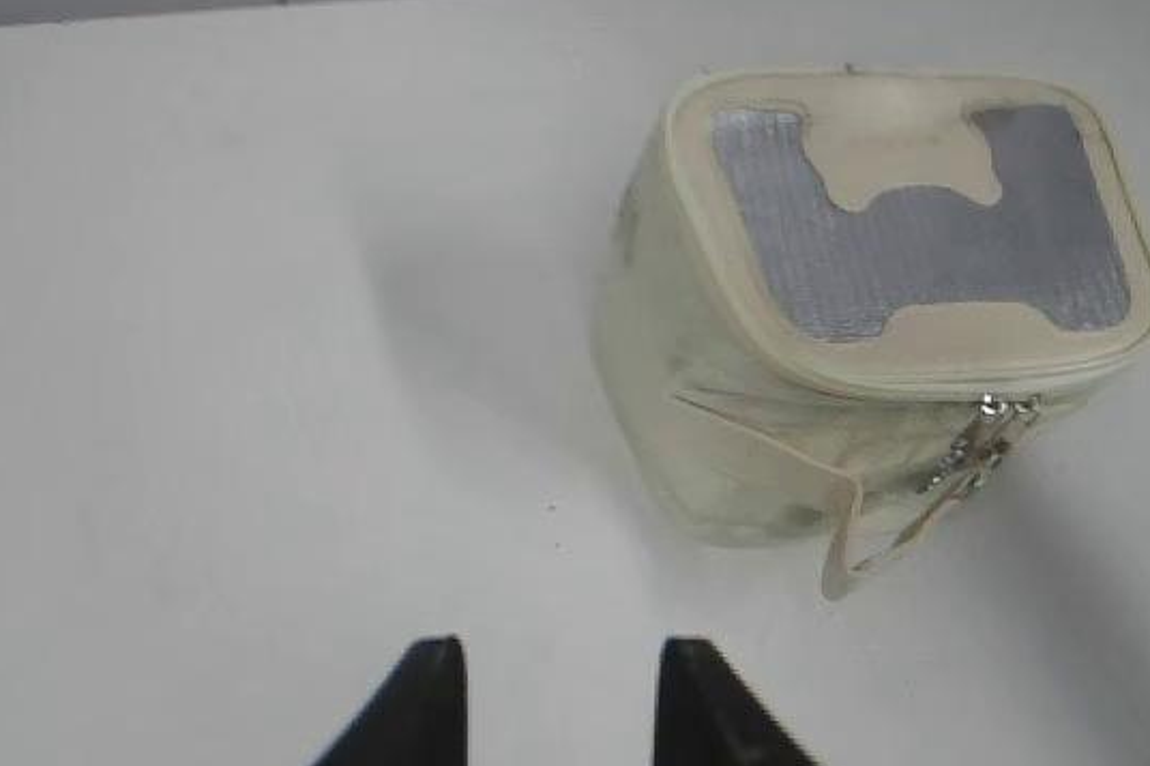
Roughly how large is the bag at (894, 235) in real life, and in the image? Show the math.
Actual size ≈ 23.4 cm
Endpoints: (634, 454), (1066, 91)
Size in pixels = sqrt((1066 - 634)^2 + (454 - 91)^2) = 564 px
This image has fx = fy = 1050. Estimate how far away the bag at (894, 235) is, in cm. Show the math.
Depth = focal length * actual size / size in pixels = 1050 * 23.4 / 564 = 43.6 cm
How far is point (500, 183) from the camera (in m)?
0.574
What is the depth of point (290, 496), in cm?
46.1
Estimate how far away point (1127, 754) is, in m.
0.440
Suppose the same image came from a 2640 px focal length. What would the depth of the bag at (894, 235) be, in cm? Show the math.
Depth = focal length * actual size / size in pixels = 2640 * 23.4 / 564 = 109.5 cm
